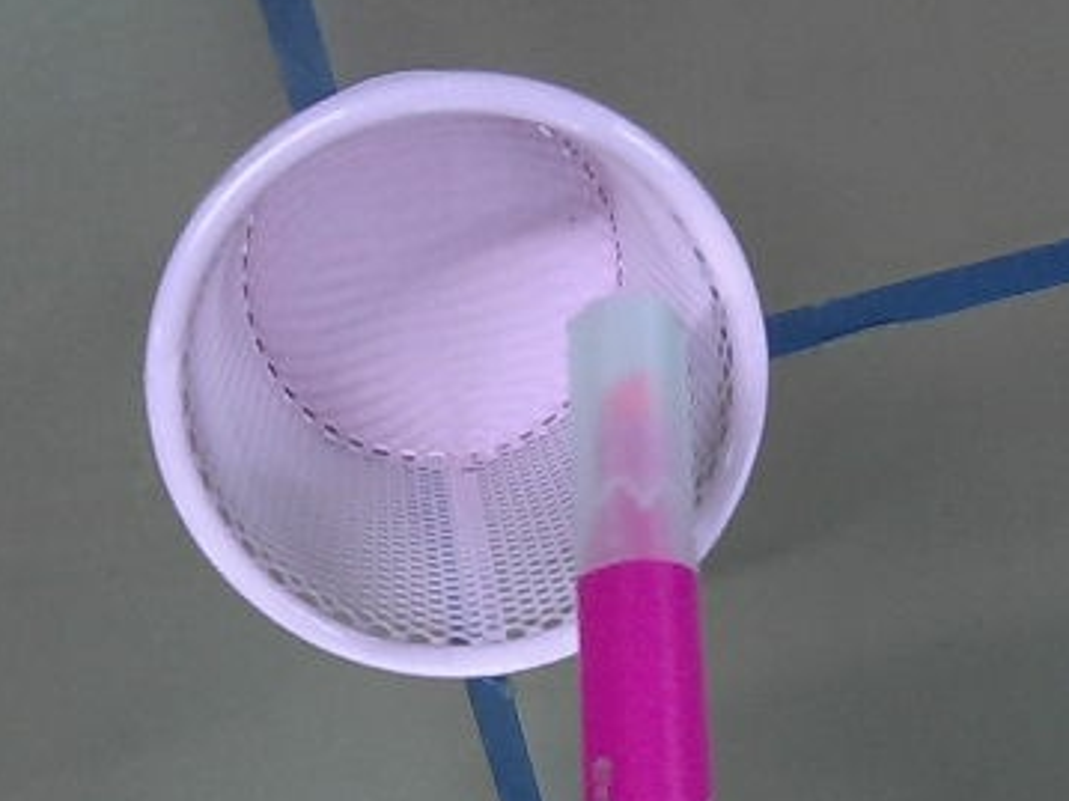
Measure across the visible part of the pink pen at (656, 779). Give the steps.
True span ≈ 1.5 cm
Opposite edges: (584, 785), (708, 776)
Span in the image = √((708 - 584)² + (785 - 776)²) = 124 px
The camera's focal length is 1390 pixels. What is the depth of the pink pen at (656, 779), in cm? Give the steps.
Depth = focal length × true span / span in the image = 1390 × 1.5 / 124 = 16.8 cm
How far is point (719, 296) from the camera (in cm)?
20.4
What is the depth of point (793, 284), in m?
0.302
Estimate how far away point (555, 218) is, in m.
0.284
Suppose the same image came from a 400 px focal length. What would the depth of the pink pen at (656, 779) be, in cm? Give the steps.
Depth = focal length × true span / span in the image = 400 × 1.5 / 124 = 4.8 cm
